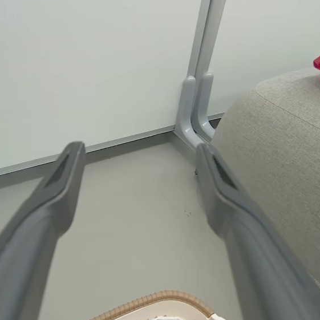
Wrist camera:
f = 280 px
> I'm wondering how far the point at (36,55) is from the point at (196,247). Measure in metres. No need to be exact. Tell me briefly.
Close to 0.53 meters.
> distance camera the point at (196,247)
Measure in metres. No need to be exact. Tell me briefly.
About 0.63 meters.
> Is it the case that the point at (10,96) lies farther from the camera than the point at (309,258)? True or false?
true
